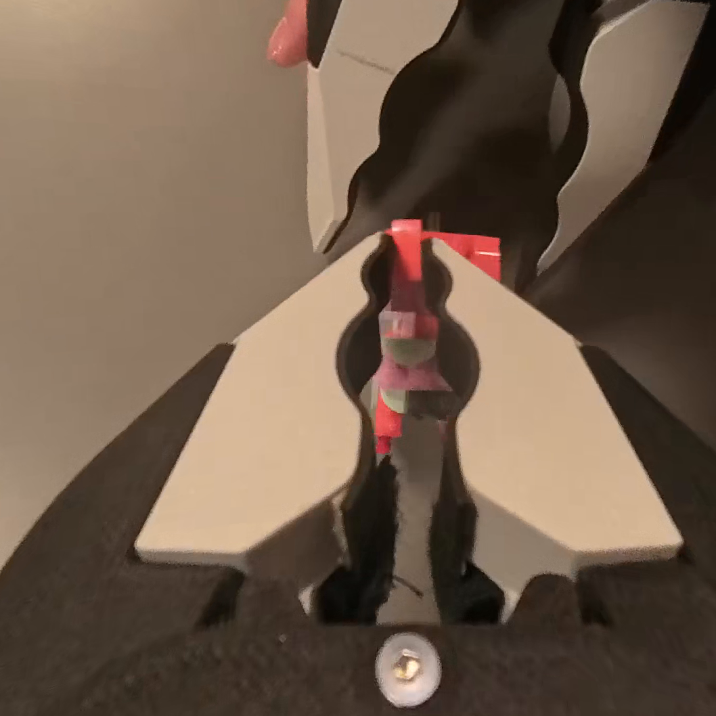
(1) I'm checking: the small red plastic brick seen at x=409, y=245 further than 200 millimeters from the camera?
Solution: no
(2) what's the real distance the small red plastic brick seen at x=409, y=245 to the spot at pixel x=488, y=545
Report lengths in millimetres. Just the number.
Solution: 91
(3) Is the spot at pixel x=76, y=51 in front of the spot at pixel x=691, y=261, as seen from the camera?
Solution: yes
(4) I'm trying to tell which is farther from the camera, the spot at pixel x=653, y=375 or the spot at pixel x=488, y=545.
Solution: spot at pixel x=653, y=375
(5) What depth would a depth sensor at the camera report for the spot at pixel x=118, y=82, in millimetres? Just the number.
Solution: 176
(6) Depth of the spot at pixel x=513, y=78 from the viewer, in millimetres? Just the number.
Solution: 186
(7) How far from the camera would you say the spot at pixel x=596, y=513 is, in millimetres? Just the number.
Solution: 68
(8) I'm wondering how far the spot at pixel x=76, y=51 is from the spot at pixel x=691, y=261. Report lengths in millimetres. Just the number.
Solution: 235
